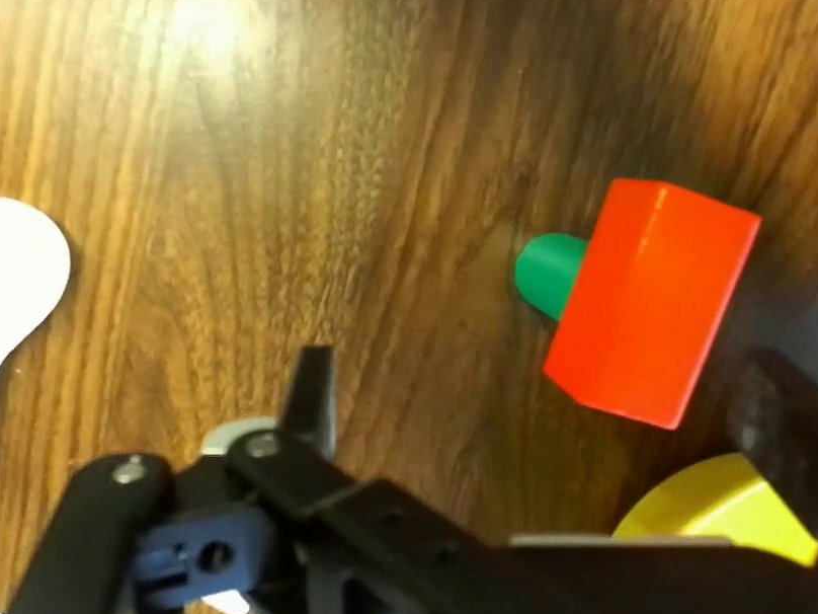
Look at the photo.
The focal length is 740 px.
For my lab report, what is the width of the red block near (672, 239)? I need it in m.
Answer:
0.039 m
